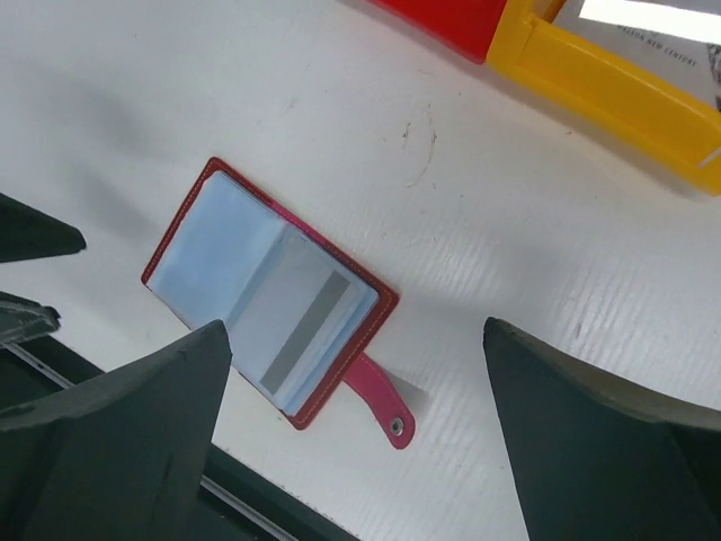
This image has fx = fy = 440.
the spot at pixel <101, 88> depth: 32.2 cm
estimated 3D distance, the spot at pixel <652, 245> to the spot at pixel <101, 88>: 37.4 cm
the spot at pixel <134, 296> depth (from camera): 31.4 cm
